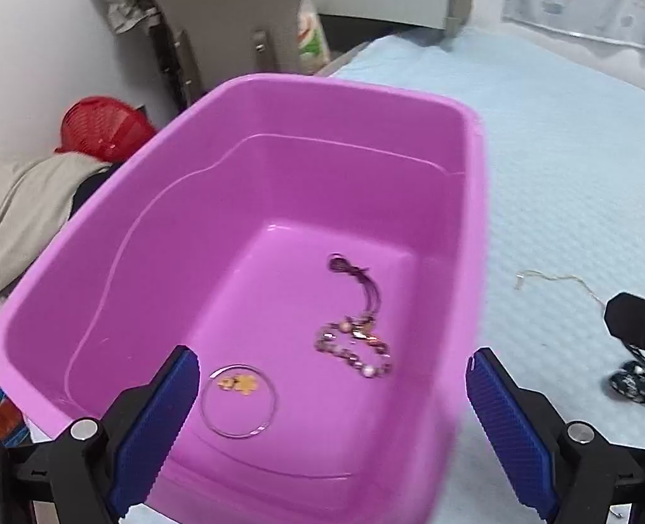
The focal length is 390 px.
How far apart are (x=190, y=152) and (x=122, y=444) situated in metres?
0.29

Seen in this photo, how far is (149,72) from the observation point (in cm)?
120.7

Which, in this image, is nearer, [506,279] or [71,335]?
[71,335]

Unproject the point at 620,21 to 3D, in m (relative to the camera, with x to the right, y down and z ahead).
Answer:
(0.972, -0.779, 0.803)

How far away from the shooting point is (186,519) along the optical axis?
0.377 feet

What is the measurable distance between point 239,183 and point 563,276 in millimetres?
395

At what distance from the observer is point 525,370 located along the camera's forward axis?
0.34m

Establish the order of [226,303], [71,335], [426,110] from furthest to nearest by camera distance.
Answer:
[226,303] > [426,110] > [71,335]

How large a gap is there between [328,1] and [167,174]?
0.90 metres

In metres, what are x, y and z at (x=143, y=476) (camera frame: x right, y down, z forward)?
(-0.041, 0.049, 0.073)

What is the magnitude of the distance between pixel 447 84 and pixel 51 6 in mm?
1128

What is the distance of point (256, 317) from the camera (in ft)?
1.28

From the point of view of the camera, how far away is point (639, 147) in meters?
0.61

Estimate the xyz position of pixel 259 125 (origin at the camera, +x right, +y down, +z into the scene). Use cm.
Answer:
(-6.7, -14.4, 39.1)

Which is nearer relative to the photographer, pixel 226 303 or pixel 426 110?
pixel 426 110

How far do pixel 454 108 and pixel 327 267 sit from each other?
216mm

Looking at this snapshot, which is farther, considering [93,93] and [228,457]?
[93,93]

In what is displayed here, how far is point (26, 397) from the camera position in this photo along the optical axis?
0.468 ft

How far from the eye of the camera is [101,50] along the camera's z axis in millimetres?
980

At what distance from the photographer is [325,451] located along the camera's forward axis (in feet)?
0.99

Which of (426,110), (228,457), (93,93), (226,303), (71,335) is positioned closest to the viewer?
(71,335)

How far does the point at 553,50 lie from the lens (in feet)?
3.36

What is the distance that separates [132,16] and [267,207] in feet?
3.05
